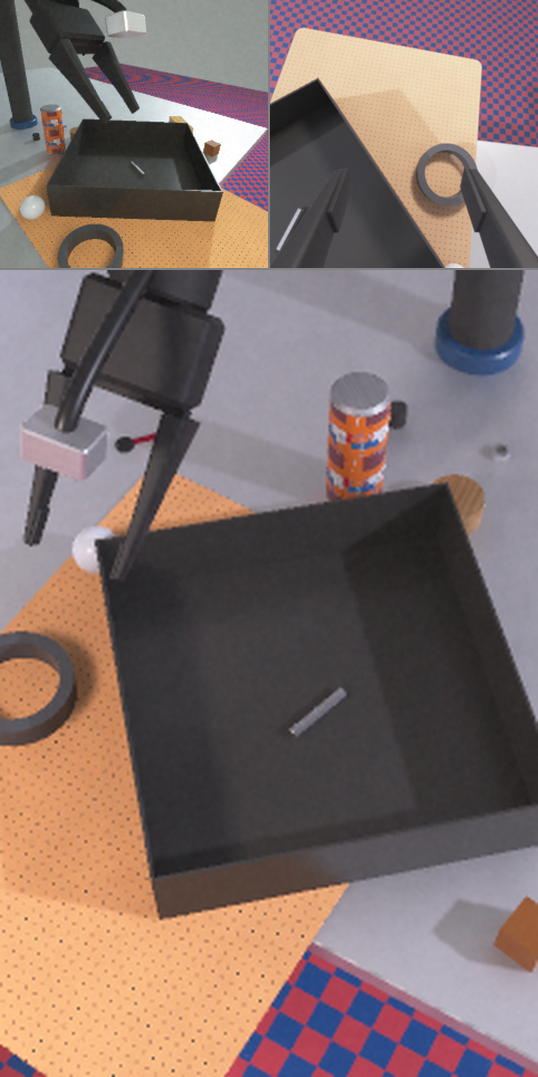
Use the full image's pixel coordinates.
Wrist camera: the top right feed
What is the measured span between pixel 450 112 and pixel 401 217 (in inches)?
8.06

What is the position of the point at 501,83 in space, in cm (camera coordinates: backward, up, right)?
(-123.1, 33.6, 65.0)

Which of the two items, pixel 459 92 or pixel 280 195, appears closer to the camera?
pixel 280 195

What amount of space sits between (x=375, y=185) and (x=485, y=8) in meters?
1.62

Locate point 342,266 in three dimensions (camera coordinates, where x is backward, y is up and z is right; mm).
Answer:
(-275, -197, -91)

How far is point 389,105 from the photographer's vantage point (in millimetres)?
345

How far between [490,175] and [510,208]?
0.06 m

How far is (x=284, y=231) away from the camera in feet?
0.92

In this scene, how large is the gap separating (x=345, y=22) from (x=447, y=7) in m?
0.74

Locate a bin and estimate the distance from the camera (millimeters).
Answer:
(293, 175), 301 millimeters

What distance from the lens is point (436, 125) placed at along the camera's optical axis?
34.1cm

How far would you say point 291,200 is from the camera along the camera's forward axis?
0.29 m

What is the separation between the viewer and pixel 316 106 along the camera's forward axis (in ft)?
1.06

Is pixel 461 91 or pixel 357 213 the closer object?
pixel 357 213

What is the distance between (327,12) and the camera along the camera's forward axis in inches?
50.11

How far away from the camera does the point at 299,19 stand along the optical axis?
4.081ft

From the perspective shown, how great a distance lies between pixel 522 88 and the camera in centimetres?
123.3
